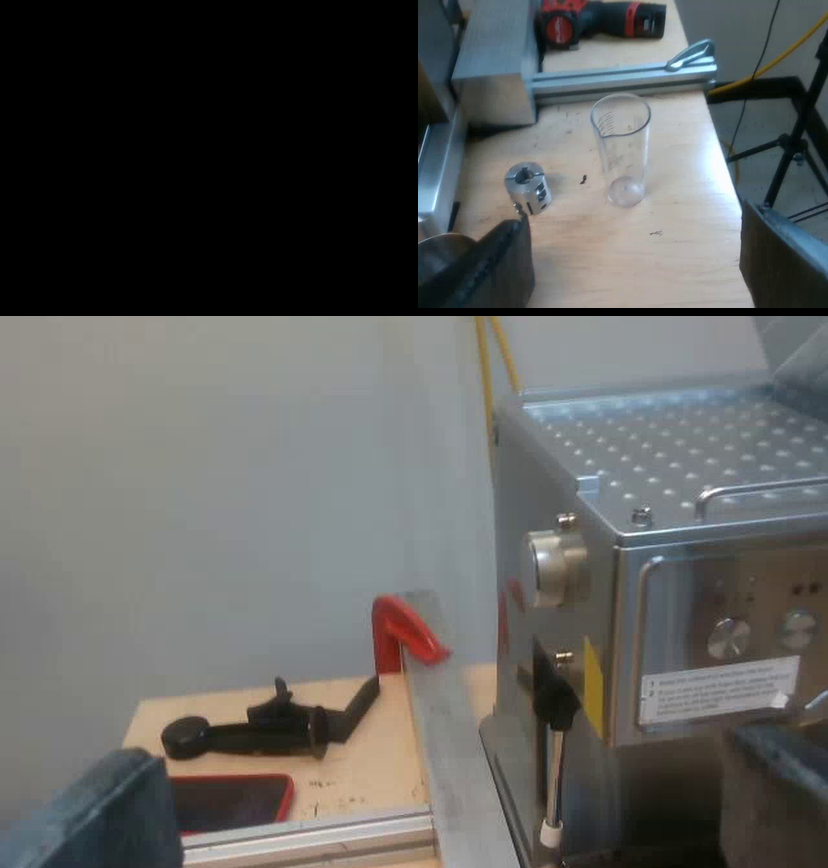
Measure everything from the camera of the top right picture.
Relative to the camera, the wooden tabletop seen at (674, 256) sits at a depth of 15.0in.
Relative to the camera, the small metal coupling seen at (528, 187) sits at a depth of 15.5in.
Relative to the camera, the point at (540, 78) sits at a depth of 20.4in.
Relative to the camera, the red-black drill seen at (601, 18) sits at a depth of 24.4in.
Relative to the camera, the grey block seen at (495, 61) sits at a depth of 18.2in.
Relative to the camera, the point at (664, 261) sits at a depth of 14.9in.
